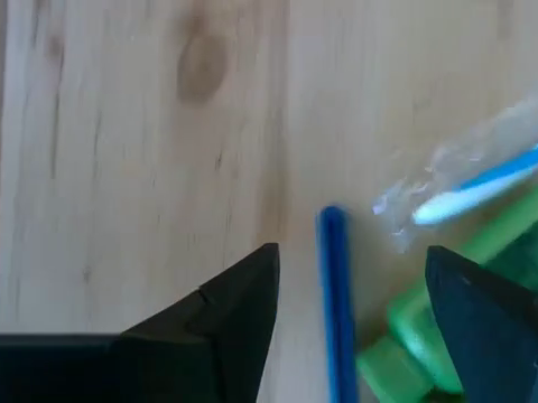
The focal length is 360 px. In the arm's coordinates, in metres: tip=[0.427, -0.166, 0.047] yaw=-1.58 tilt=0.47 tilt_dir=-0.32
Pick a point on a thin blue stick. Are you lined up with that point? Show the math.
Thin blue stick: at (335, 293)
Spot straight below the gripper: (339, 264)
Offset right in the picture ≈ -0.002 m
Offset up in the picture ≈ -0.011 m
Picture right, in the arm's axes = (cos(yaw), sin(yaw)) = (cos(-1.58), sin(-1.58)) = (-0.009, -1.000)
Picture up, in the arm's axes = (-sin(yaw), cos(yaw)) = (1.000, -0.009)
Move = offset right · picture right + offset up · picture up = -0.002 · (-0.009, -1.000) + (-0.011) · (1.000, -0.009) = (-0.011, 0.002) m
Target = tip + move = (0.427, -0.166) + (-0.011, 0.002) = (0.416, -0.164) m
Distance to move = √((-0.011)² + 0.002²) = 0.011 m
Lined up (within 0.02 m)? 0.011 < 0.02, so yes
